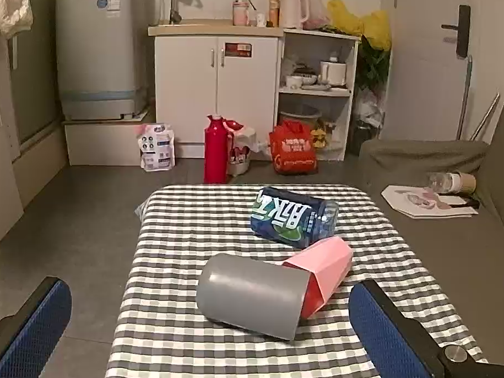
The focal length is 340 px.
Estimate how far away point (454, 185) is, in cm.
99.7
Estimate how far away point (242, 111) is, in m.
1.959
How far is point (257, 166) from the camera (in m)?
1.990
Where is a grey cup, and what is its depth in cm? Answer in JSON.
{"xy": [249, 295], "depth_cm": 29.4}
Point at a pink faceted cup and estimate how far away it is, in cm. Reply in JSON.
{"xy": [324, 270], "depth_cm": 33.1}
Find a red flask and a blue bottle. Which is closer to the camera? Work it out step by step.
Red flask: at (215, 150), depth ≈ 167.6 cm
Blue bottle: at (292, 215), depth ≈ 43.3 cm
Depths: 43.3 < 167.6
Closer to the camera: blue bottle
